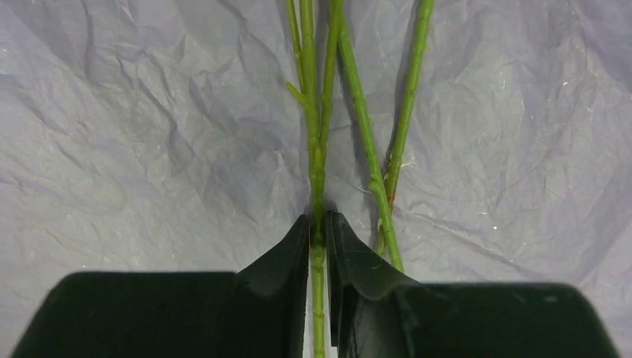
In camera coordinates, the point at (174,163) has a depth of 13.1 cm.
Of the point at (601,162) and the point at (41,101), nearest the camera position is the point at (41,101).
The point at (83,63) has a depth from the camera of 11.1 cm.
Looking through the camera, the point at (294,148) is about 13.5 cm away.
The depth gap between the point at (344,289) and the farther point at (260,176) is 6.6 cm.
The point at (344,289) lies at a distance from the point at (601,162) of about 13.8 cm.
